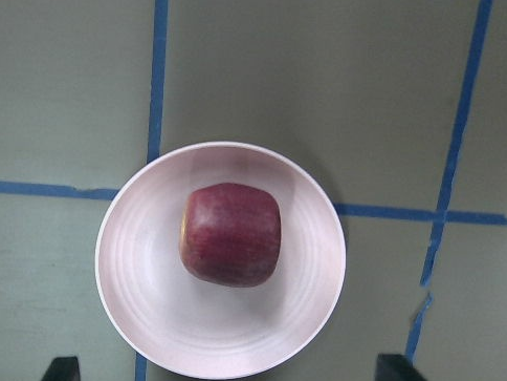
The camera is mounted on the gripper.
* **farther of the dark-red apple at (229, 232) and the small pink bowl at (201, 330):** the small pink bowl
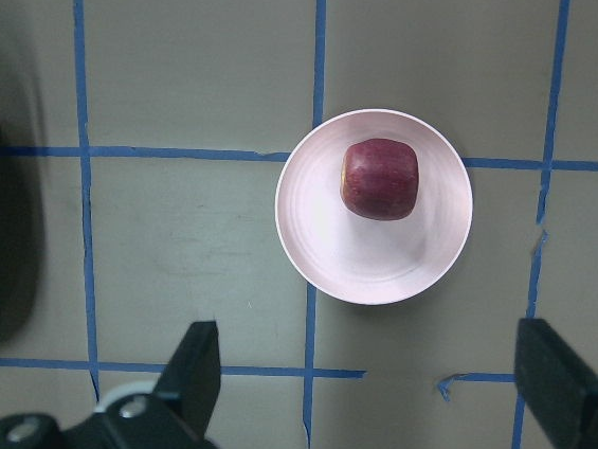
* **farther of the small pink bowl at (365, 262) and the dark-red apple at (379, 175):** the small pink bowl
